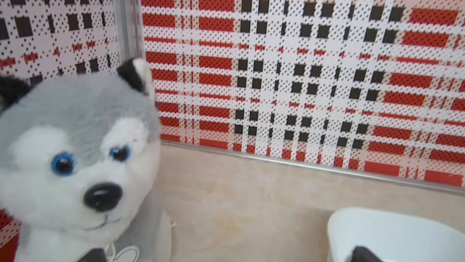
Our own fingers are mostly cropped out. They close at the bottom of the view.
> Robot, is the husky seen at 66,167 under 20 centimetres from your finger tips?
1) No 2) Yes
2
